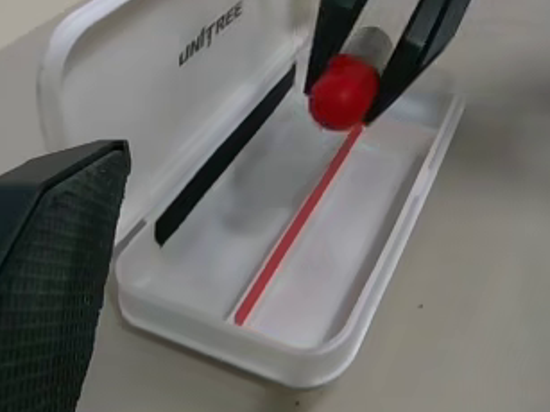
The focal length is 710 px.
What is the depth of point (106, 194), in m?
0.094
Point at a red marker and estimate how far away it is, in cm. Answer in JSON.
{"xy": [344, 94], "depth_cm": 22.7}
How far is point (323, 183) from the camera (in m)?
0.293
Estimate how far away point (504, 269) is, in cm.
26.2
